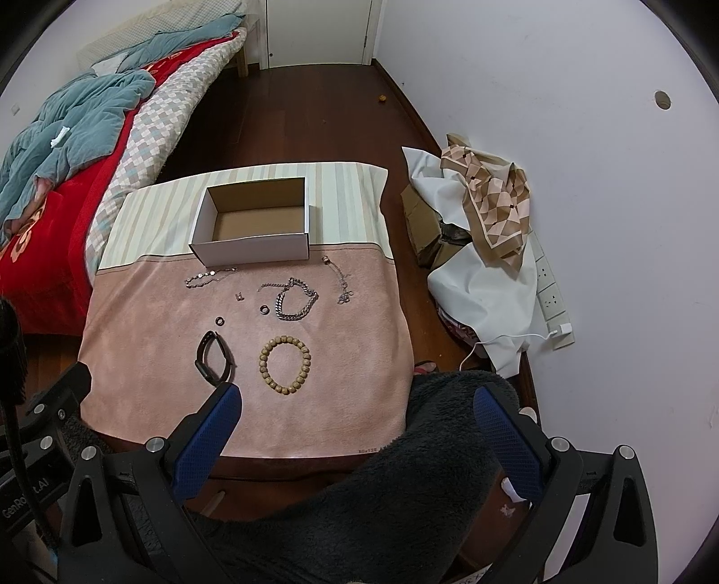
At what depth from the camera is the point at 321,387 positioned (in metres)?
0.367

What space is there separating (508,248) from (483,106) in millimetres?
587

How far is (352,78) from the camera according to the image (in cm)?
156.9

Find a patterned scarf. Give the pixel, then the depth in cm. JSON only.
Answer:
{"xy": [490, 206], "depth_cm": 74.8}

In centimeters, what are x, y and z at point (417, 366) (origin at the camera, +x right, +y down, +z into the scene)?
(18.2, 18.5, 81.6)

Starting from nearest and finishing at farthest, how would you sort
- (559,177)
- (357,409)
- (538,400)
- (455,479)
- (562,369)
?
(455,479), (357,409), (559,177), (562,369), (538,400)

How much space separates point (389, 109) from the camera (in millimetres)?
1408

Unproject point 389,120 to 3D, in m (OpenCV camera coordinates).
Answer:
(0.188, -1.088, 1.356)

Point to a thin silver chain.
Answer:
[208, 278]

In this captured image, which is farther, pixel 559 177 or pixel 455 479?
pixel 559 177

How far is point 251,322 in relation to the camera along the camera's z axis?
0.391m

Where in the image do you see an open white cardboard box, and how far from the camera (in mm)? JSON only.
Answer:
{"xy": [252, 251], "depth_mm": 393}

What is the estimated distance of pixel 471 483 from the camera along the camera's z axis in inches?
9.18

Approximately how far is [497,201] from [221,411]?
2.818ft

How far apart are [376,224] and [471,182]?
23.01 inches

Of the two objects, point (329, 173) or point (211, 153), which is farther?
point (211, 153)

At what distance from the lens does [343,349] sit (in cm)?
39.2

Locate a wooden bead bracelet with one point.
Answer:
(284,365)

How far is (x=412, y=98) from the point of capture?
4.294 feet

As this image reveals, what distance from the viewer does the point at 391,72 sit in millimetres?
1477

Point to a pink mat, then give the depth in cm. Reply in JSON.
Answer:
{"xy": [148, 360], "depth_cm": 34.4}

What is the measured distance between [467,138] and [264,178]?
88.4cm

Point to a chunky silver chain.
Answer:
[295, 303]
